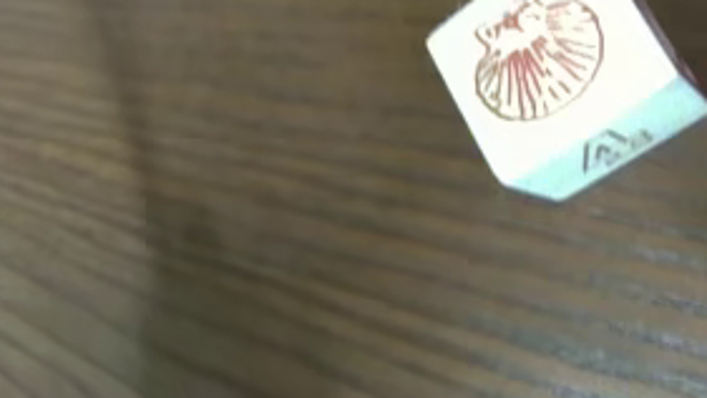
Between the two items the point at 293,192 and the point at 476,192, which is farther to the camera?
the point at 293,192

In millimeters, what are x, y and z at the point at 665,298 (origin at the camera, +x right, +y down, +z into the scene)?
(54, 17, 144)

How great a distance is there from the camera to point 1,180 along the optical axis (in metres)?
0.255

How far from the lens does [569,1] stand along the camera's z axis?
5.01 inches

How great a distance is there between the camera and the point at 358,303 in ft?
0.581

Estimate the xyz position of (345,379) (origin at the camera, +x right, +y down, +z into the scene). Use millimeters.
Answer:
(-2, 40, 177)

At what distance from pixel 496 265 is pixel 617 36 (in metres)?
0.054

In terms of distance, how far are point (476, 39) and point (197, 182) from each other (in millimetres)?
95

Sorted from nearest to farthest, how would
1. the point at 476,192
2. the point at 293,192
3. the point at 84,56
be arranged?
the point at 476,192, the point at 293,192, the point at 84,56

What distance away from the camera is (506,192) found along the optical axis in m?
0.161

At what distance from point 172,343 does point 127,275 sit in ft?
0.082

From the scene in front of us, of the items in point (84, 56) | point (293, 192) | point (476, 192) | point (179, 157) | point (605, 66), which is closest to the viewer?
point (605, 66)

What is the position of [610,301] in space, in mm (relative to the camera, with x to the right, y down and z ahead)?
(46, 18, 149)

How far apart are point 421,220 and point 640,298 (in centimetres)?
4.6

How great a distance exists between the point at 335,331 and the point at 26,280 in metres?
0.115

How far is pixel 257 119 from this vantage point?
7.81 inches

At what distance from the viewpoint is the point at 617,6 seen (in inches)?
4.85

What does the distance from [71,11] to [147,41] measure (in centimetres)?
3.6

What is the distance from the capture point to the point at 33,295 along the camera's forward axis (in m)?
0.240

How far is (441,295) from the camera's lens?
167 millimetres

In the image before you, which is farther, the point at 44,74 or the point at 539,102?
the point at 44,74

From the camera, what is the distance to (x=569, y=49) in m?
0.127

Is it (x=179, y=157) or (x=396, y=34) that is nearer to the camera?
(x=396, y=34)
